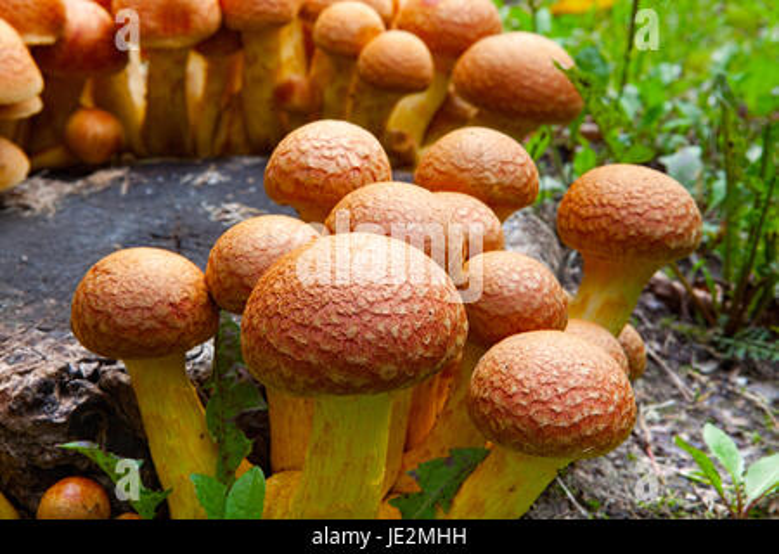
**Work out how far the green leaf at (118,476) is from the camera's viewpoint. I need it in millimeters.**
I'd estimate 410 mm.

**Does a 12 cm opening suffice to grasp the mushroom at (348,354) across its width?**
Yes.

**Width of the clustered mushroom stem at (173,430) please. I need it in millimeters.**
22 mm wide.

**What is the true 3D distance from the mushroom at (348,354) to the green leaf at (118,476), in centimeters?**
13.0 cm

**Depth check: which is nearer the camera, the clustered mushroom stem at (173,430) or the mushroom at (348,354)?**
The nearer one is the mushroom.

